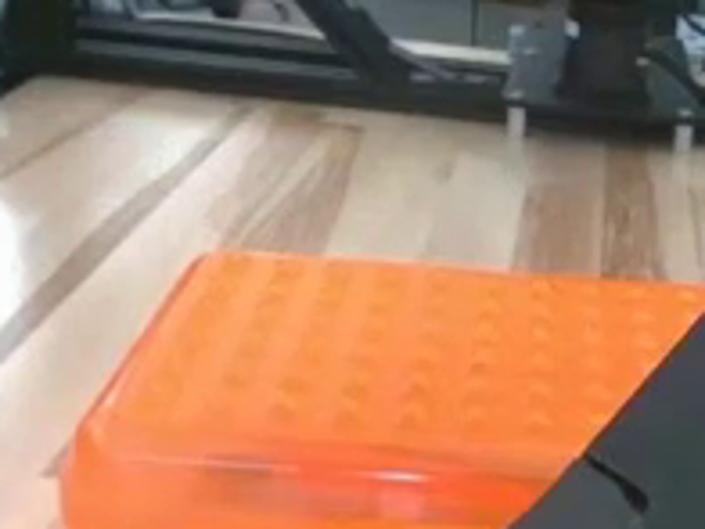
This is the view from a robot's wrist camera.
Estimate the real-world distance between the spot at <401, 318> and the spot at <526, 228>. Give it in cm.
23.4 cm
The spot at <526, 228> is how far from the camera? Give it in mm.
605 mm
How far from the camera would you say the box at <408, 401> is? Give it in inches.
13.5 in
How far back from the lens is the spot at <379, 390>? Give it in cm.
34.7 cm
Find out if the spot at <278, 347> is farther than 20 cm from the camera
yes
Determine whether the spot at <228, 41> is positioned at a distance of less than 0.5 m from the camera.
no
